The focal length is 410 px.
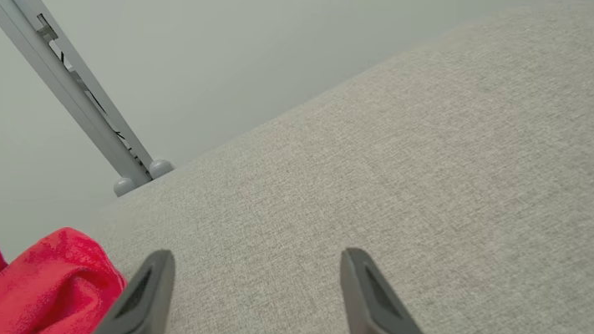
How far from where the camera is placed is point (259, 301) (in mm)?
194

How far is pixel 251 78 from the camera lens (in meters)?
0.669

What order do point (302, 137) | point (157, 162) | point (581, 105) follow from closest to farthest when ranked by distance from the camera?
1. point (581, 105)
2. point (302, 137)
3. point (157, 162)

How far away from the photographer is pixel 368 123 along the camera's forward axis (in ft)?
0.980

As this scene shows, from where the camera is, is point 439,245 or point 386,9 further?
point 386,9

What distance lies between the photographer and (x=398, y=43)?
711 millimetres

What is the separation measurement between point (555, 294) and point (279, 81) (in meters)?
0.571

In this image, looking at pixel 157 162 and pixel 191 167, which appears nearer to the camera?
pixel 191 167

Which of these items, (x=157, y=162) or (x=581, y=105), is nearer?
(x=581, y=105)

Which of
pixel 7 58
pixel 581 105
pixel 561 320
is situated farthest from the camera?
pixel 7 58

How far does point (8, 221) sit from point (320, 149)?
2.075 ft

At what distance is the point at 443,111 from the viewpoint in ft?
0.917

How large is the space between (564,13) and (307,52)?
39.5cm

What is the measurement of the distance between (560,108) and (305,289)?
171 millimetres

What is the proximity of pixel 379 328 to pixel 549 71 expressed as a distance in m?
0.256

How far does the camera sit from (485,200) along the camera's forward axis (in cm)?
20.4

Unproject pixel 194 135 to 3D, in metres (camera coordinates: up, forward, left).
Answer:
(0.052, 0.684, 0.171)

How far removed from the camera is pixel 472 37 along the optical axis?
0.354 m

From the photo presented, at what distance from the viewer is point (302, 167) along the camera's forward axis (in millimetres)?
280

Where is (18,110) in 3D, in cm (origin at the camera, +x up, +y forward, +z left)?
(8.7, 58.6, 41.4)

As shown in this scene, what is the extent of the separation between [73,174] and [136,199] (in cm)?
39.3

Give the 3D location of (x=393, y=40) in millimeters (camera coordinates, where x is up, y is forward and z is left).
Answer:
(199, 709, -152)

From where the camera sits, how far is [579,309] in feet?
0.490
